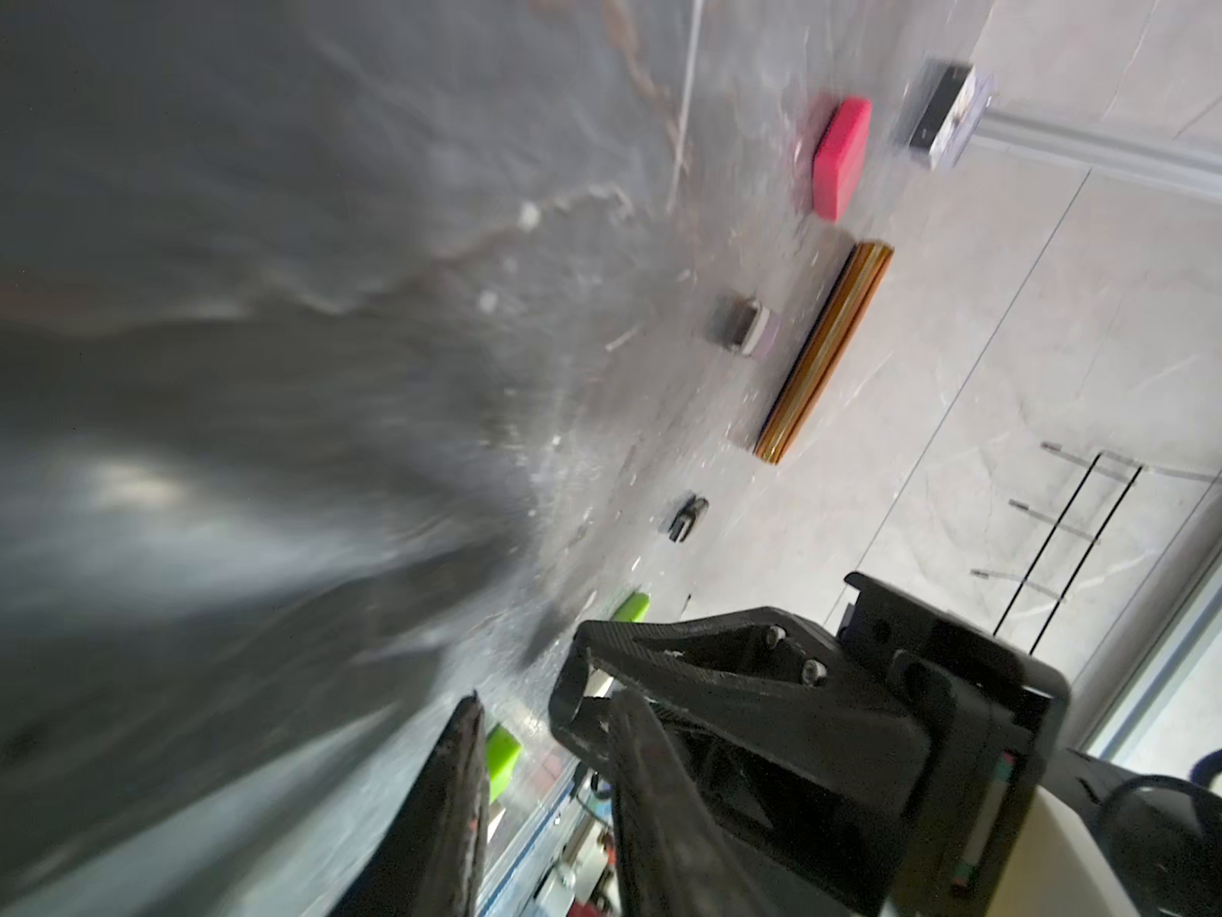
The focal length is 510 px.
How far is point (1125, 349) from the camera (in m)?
0.615
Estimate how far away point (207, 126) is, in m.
0.029
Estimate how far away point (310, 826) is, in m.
0.079
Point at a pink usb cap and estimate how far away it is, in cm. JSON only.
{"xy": [840, 150], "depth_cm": 14.8}
